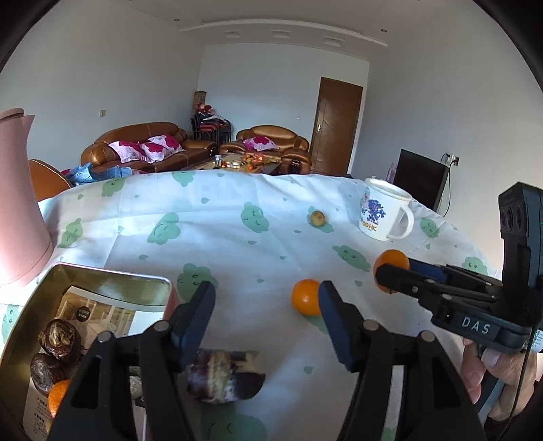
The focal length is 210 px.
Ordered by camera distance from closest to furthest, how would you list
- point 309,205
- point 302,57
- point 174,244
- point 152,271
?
point 152,271
point 174,244
point 309,205
point 302,57

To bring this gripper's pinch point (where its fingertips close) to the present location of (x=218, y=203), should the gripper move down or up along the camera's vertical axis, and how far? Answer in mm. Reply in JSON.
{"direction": "up", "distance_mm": 83}

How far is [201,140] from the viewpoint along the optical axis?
3.285 meters

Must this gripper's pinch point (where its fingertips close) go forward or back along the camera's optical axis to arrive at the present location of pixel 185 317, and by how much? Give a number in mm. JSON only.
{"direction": "back", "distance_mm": 53}

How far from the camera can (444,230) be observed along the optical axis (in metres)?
0.332

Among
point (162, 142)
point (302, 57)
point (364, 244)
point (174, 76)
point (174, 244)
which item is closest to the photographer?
point (174, 244)

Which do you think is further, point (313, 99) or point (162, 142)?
point (313, 99)

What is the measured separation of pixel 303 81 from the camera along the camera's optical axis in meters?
3.311

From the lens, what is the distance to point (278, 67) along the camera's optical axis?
322.7cm

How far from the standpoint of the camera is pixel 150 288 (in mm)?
153

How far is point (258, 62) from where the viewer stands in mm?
3215

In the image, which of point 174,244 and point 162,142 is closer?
point 174,244

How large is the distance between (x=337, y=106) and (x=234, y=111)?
2.145 m

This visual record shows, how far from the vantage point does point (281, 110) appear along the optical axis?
3.675 meters

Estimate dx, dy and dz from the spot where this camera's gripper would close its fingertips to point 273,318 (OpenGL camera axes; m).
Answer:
(0.007, -0.047, -0.055)

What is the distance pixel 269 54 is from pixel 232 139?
6.884ft

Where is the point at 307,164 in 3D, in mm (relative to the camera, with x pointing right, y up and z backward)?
(674, 1089, -3169)

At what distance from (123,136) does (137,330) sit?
2.820m

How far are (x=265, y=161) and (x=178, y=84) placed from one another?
2.810 m

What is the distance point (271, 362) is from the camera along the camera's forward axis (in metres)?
0.145

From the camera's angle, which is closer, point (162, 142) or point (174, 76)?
point (162, 142)

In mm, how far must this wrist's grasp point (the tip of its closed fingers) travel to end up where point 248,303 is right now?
78

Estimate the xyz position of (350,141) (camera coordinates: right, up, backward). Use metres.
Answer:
(1.774, 1.879, -3.779)

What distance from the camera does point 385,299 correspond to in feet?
0.713

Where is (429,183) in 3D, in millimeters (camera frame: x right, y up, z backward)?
(1201, 354, -1136)

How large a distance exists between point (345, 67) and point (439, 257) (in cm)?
452.9

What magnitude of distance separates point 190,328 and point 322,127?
442.3 centimetres
